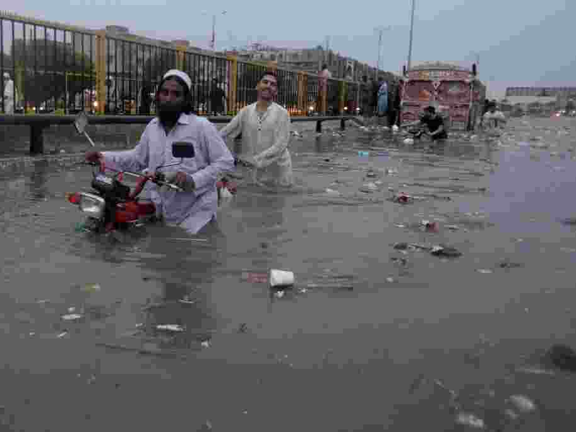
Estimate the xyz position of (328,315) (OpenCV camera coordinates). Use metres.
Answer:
(0.20, 0.50, 3.55)

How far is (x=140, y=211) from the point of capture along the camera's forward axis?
5.33 meters

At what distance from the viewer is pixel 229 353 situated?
301cm

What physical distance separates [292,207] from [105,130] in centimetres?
650

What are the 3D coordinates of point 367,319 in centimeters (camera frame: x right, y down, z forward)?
(40, 51, 350)

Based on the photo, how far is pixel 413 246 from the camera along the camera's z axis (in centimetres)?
523

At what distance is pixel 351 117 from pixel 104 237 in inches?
906

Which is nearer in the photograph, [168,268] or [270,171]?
[168,268]

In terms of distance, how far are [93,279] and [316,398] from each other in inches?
77.3

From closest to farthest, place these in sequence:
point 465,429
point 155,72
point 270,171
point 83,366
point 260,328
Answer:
point 465,429 → point 83,366 → point 260,328 → point 270,171 → point 155,72

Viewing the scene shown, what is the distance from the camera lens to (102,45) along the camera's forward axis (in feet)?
37.8

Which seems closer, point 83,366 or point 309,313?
point 83,366

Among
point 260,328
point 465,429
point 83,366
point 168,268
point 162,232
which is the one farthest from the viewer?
point 162,232

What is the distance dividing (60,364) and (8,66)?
26.1ft

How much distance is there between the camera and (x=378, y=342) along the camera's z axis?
3.18 meters

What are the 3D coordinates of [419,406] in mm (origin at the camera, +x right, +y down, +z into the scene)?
(472, 683, 2536)

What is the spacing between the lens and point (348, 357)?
2.99 meters

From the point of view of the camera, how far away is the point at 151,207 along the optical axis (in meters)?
5.43

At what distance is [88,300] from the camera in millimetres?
3679

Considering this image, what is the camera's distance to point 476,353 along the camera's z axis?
3.05m

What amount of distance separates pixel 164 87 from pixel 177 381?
2.96 m

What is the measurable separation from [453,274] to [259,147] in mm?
3942

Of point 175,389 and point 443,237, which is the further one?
point 443,237
